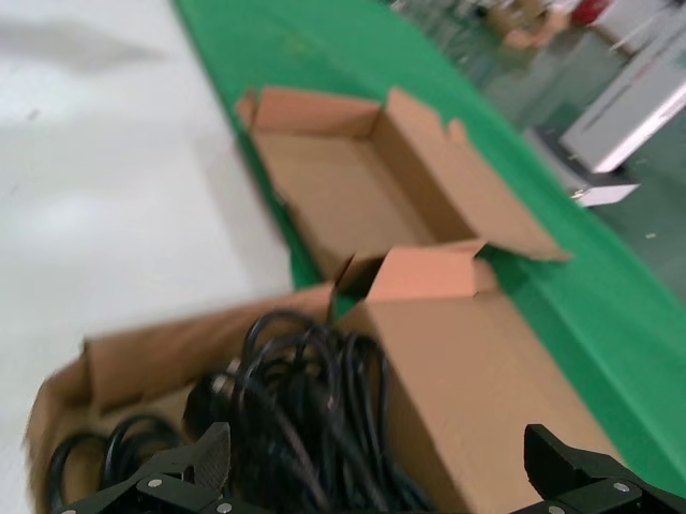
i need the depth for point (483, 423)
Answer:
34.1 centimetres
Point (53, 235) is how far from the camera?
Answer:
32.9 centimetres
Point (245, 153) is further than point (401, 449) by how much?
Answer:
16.8 centimetres
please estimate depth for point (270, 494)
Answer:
23.7 centimetres
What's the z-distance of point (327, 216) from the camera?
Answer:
46.0 centimetres
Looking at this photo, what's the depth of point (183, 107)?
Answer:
48.9 centimetres
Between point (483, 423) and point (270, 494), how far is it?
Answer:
18.7 centimetres
